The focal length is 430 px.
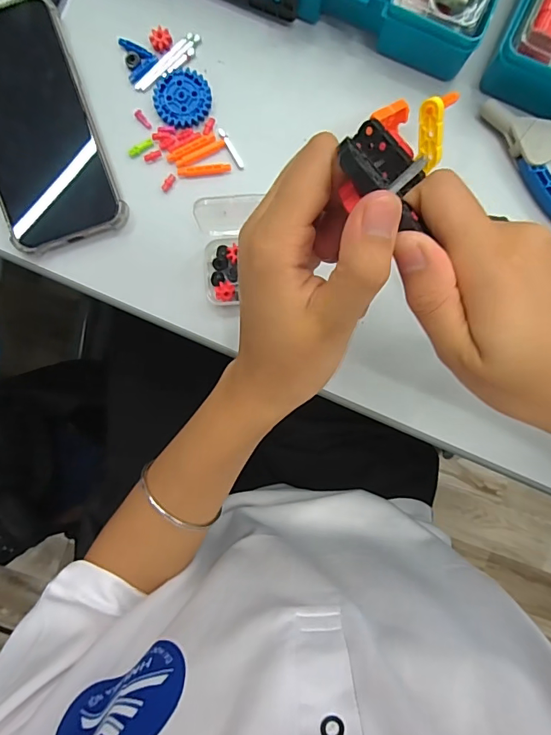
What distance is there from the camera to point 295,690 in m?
0.213

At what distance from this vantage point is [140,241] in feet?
1.027

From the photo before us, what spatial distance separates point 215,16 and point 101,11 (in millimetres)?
80

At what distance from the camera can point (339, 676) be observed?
21.9cm

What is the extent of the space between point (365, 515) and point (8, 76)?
42.9cm

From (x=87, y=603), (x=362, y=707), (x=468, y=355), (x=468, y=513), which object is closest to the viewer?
(x=468, y=355)

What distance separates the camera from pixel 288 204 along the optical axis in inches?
6.72

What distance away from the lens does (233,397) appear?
0.234 m

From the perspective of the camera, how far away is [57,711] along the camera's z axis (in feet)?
0.698

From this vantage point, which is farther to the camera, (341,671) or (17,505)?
(17,505)

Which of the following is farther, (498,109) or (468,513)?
(468,513)

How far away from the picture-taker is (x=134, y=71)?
30.5cm

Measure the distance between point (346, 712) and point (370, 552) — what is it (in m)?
0.143

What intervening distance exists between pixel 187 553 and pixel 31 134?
316mm

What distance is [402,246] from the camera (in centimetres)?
16.4

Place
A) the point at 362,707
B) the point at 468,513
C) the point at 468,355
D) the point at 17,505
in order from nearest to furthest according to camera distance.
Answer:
the point at 468,355 → the point at 362,707 → the point at 17,505 → the point at 468,513

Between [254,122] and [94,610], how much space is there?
35.2 cm

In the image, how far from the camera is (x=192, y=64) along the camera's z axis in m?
0.306

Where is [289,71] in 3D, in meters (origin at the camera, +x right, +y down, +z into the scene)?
(0.010, -0.212, 0.309)

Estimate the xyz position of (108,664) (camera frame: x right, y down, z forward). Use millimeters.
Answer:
(-95, 169, 245)

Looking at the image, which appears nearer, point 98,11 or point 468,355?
point 468,355

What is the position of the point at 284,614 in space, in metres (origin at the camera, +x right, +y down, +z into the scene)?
(0.005, 0.145, 0.253)

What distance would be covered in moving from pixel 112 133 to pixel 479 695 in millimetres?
397
